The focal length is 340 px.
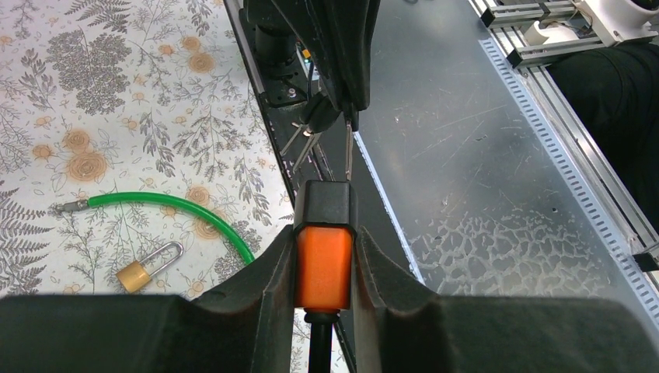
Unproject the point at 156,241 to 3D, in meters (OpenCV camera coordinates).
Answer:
(-0.213, 0.062, 0.405)

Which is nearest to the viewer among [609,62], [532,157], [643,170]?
[532,157]

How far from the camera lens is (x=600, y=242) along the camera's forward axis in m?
0.547

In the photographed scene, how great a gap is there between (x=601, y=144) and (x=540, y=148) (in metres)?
0.167

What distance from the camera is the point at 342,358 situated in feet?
1.312

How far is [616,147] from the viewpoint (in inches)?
25.69

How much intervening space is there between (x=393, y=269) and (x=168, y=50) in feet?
1.801

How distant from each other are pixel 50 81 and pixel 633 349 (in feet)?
2.009

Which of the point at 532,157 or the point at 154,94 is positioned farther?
the point at 532,157

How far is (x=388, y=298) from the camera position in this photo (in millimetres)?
73

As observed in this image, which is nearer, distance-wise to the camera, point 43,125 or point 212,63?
point 43,125

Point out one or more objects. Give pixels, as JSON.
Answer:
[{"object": "glossy green cable", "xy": [155, 199]}]

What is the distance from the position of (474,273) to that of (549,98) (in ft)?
1.385

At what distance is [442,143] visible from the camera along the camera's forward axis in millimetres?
554

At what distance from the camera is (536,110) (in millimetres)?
636

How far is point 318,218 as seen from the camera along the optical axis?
0.361ft

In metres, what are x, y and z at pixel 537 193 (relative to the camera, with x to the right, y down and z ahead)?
(0.347, 0.005, 0.558)

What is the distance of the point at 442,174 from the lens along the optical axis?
53.0 centimetres
